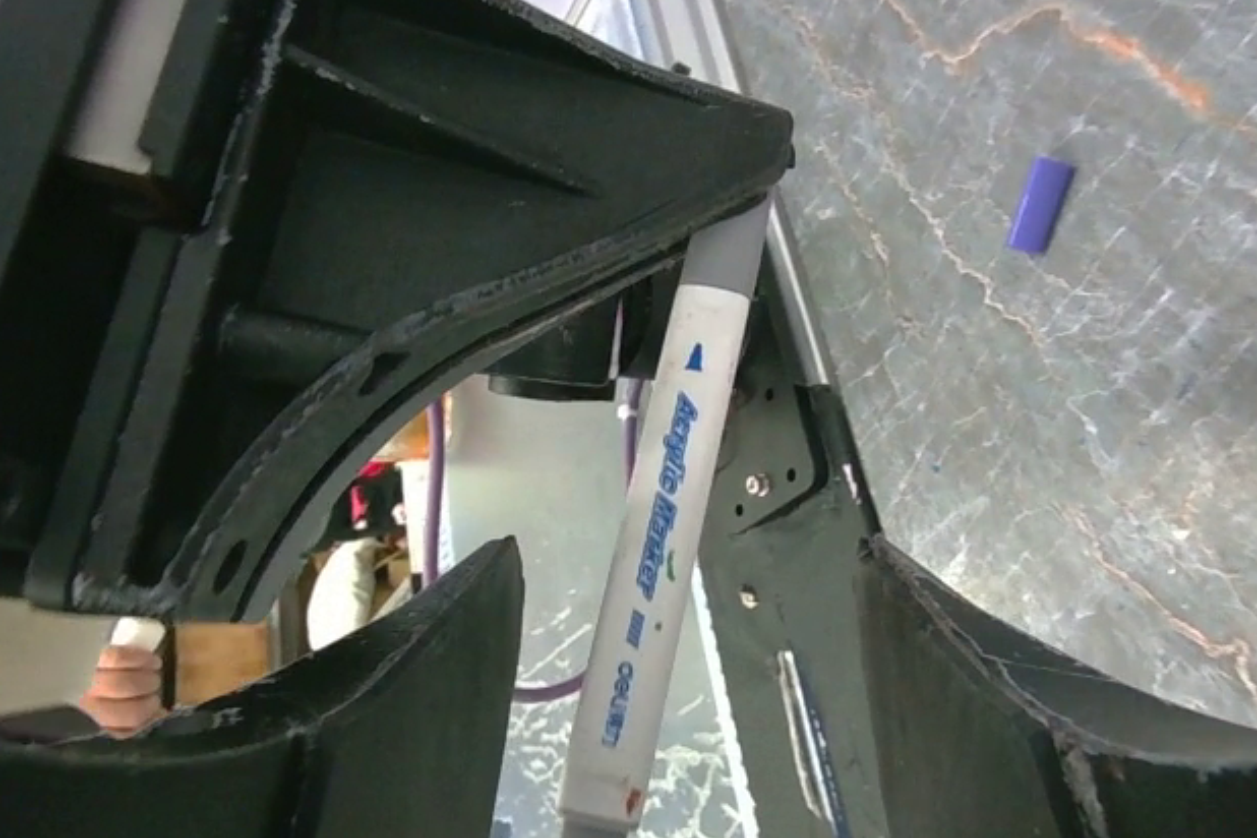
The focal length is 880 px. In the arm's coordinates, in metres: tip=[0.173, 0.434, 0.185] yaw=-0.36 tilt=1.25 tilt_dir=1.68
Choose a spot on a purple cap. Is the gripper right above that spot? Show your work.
Purple cap: pixel (1052, 173)
Where the gripper would land: (687, 555)
Offset right in the image ≈ -0.031 m (measured parallel to the ground, though from here the point appears right of the landing spot)
Offset up in the image ≈ 0.125 m
Image right, in the arm's axes = (cos(yaw), sin(yaw)) = (cos(-0.36), sin(-0.36)) = (0.936, -0.352)
Image up, in the arm's axes = (-sin(yaw), cos(yaw)) = (0.352, 0.936)
Move = offset right × image right + offset up × image up = -0.031 × (0.936, -0.352) + 0.125 × (0.352, 0.936) = (0.015, 0.128) m
Goal = tip + move = (0.173, 0.434) + (0.015, 0.128) = (0.188, 0.562) m
Length of the move = √(0.015² + 0.128²) = 0.129 m
Lined up (within 0.02 m)? 0.129 ≥ 0.02, so no
